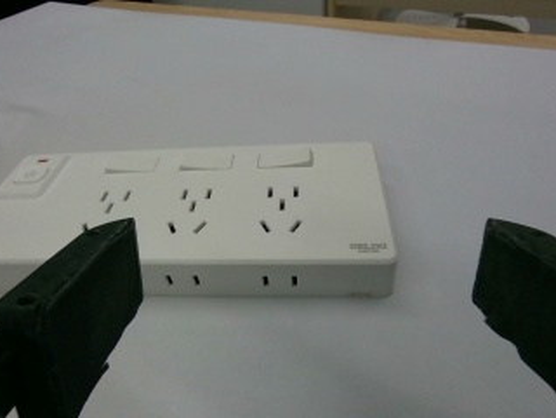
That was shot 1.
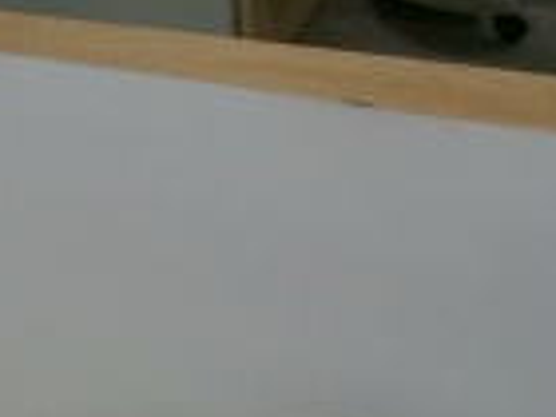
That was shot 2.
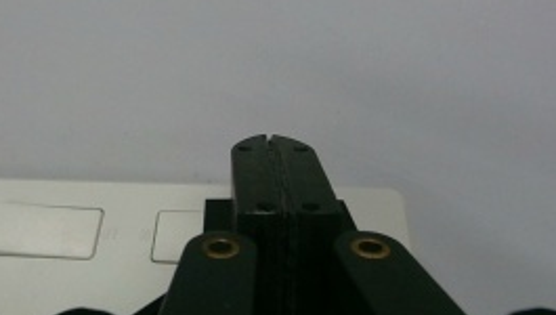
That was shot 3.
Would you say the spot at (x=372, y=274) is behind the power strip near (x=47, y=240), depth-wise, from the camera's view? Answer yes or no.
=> no
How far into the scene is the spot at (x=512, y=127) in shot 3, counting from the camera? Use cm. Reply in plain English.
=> Looks like 16.5 centimeters.
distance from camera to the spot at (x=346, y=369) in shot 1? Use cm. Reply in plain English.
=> Roughly 14.5 centimeters from the viewpoint.
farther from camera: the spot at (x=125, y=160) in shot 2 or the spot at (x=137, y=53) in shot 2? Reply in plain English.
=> The spot at (x=137, y=53) in shot 2 is further away.
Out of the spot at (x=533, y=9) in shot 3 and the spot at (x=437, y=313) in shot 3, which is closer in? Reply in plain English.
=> The spot at (x=437, y=313) in shot 3 is closer.
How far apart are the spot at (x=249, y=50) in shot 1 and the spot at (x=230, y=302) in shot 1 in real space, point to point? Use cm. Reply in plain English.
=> Roughly 30.2 centimeters in a straight line.
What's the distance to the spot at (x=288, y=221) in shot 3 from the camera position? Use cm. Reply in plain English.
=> Around 8.0 centimeters.
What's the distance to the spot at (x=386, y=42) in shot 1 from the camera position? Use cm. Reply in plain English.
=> 37.1 centimeters, roughly.
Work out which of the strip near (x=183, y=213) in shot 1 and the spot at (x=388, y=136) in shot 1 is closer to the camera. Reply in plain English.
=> The strip near (x=183, y=213) in shot 1, I think.
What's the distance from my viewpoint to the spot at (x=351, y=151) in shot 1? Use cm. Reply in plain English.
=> Maybe 20.7 centimeters.
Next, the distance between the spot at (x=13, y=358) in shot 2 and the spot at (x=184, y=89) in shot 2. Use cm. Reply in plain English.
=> It comes to 21.1 centimeters.
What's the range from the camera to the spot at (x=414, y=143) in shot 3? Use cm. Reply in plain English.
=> About 16.0 centimeters from the camera.
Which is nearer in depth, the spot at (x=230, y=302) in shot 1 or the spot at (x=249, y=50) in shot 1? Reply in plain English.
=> The closer one is the spot at (x=230, y=302) in shot 1.
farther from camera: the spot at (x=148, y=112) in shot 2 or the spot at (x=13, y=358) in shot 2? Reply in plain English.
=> The spot at (x=148, y=112) in shot 2, I'd say.
